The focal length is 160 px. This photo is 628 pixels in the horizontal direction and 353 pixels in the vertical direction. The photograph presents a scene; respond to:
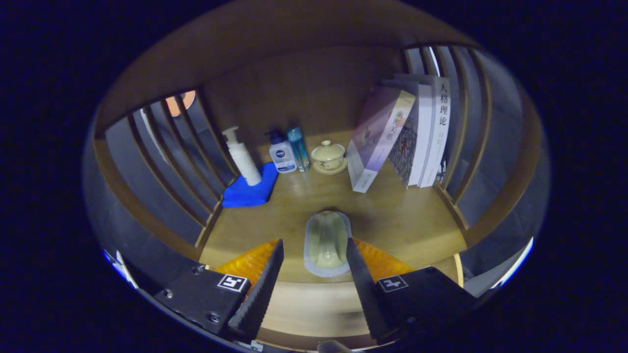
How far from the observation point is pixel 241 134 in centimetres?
38.2

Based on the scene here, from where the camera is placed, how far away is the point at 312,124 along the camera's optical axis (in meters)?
0.372

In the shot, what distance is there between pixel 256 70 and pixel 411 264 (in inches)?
21.04

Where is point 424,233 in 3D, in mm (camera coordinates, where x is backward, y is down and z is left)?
(-208, 108, -181)

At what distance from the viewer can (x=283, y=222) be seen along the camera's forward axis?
0.297 meters

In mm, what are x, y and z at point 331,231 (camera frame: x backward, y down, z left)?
(-202, 81, -18)

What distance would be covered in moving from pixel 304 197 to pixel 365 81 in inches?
13.41

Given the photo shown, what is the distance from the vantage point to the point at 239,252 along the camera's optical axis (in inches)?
9.67

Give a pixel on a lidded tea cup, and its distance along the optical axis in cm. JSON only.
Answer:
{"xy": [328, 157], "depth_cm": 35.4}

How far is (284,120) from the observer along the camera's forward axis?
0.363m

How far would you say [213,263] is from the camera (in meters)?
0.222

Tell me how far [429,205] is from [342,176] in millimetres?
216

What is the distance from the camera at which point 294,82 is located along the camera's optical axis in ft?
0.961

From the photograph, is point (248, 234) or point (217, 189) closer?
point (248, 234)

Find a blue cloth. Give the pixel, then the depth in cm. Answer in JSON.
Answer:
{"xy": [248, 191], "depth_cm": 36.6}

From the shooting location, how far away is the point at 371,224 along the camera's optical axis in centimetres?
25.5

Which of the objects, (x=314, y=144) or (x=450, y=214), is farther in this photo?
(x=314, y=144)

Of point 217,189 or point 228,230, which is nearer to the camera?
point 228,230

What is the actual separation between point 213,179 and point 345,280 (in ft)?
1.303

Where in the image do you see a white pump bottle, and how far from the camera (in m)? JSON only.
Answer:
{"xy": [243, 157], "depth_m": 0.353}
